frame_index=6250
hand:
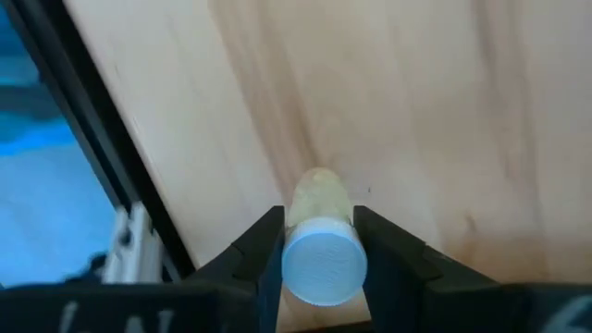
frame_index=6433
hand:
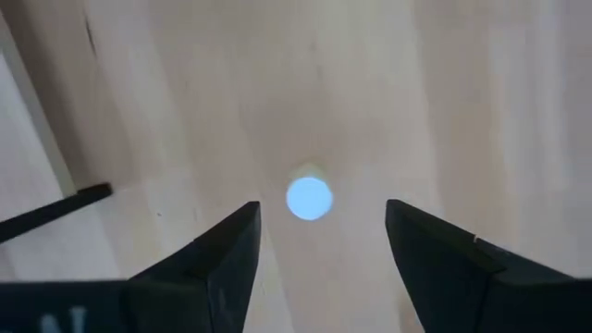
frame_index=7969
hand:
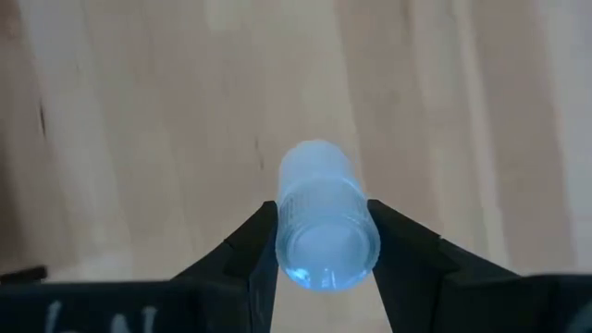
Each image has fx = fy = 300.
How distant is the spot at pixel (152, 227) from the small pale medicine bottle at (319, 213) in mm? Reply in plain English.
Around 195 millimetres.
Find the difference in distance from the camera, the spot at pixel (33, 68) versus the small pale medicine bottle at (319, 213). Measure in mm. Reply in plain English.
Approximately 150 millimetres.
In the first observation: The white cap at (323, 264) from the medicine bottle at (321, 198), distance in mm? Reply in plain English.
29 millimetres
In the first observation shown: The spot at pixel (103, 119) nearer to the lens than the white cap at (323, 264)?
no
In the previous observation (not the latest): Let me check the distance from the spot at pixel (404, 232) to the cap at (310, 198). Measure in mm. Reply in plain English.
Looks like 90 millimetres.
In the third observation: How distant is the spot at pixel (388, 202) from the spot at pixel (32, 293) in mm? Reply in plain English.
Just about 213 millimetres.
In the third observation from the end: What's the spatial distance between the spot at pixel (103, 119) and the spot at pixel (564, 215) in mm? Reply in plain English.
Straight line: 235 millimetres.
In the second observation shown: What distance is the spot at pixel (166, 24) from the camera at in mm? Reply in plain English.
About 222 millimetres.
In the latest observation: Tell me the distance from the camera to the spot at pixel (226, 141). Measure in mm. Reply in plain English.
228 millimetres, roughly.
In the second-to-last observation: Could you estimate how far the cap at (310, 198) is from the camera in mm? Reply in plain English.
Estimated at 178 millimetres.
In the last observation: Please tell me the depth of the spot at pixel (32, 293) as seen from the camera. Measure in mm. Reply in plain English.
Close to 34 millimetres.
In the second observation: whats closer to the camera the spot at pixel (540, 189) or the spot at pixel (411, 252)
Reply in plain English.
The spot at pixel (411, 252) is closer.
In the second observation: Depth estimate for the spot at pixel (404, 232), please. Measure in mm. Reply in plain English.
Maybe 91 millimetres.
